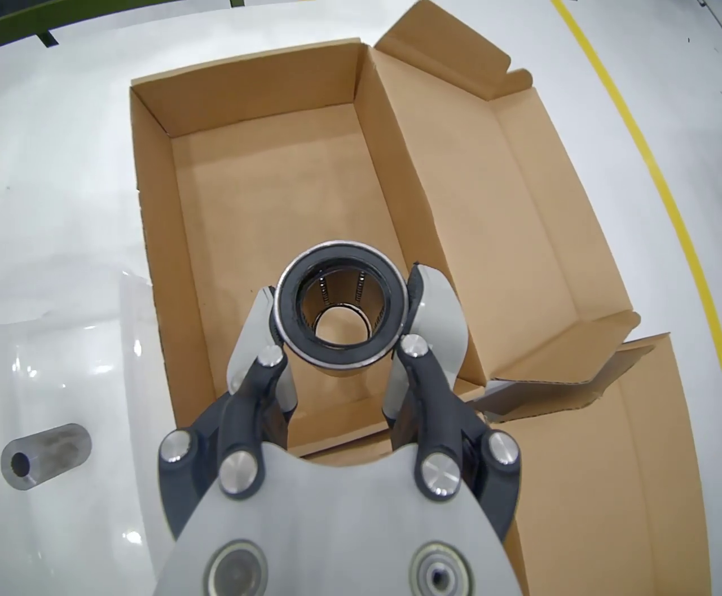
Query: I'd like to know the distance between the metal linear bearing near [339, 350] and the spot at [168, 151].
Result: 11.4 inches
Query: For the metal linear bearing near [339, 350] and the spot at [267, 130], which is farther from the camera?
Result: The spot at [267, 130]
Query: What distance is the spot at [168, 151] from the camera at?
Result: 10.4 inches
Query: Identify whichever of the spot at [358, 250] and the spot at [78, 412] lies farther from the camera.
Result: The spot at [78, 412]
